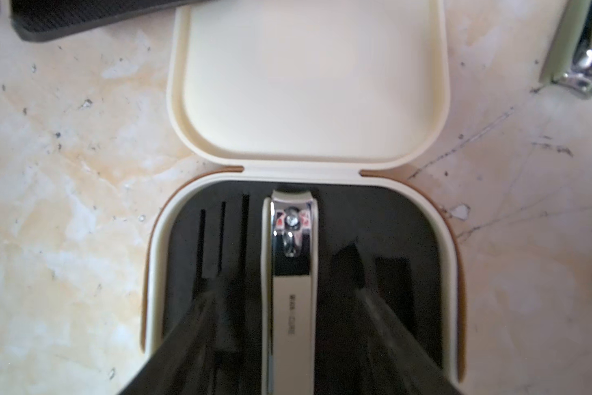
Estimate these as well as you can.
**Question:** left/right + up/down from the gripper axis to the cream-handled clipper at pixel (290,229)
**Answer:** 0.3 cm right / 2.5 cm up

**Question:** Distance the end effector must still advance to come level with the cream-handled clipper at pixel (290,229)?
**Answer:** approximately 1.4 cm

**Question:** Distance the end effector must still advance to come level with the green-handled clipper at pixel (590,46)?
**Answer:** approximately 4.7 cm

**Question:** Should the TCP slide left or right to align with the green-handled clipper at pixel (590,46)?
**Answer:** right

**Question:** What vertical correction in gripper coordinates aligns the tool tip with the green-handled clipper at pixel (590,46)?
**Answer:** 7.8 cm up

